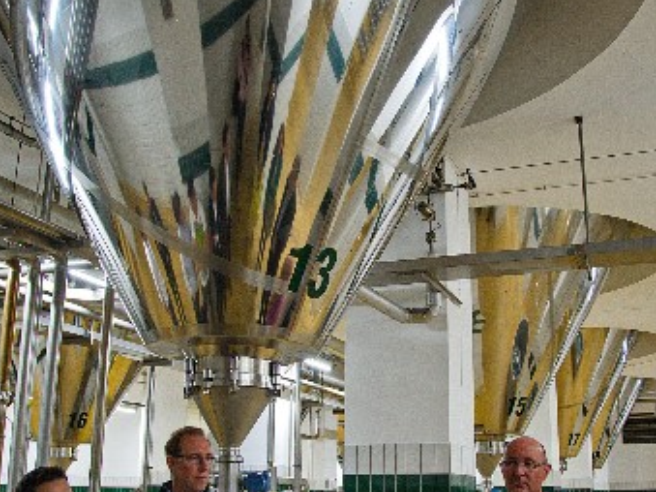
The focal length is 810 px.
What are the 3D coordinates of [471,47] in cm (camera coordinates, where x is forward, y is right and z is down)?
(162, 28, -39)

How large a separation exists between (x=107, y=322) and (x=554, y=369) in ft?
10.6

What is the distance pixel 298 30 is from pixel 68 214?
3.23 metres

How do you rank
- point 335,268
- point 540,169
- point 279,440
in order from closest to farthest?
point 335,268 < point 540,169 < point 279,440

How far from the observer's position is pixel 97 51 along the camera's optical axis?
50.0 inches

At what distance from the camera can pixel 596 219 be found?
5486 millimetres

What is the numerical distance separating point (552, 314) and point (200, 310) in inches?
166

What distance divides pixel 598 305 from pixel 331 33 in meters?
6.85

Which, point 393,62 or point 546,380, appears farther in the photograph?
point 546,380

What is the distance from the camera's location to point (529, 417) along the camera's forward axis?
5201 mm

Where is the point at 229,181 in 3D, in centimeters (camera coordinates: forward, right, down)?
(133, -16, -10)

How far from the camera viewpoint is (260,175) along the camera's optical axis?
4.37 ft

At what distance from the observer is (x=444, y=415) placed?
440 centimetres

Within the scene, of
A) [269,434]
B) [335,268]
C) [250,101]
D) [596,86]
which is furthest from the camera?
[269,434]

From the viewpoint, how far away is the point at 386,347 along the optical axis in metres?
4.58

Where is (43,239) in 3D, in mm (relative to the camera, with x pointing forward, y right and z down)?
(2945, -996, -19)

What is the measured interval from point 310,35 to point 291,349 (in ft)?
1.96

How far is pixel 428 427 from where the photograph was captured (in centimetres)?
441

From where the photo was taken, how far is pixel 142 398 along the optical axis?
13324 mm

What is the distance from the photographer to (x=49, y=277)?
5085 millimetres

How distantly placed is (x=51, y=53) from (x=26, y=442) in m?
2.22

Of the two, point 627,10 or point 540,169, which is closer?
point 627,10

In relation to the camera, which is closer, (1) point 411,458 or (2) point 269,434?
(1) point 411,458
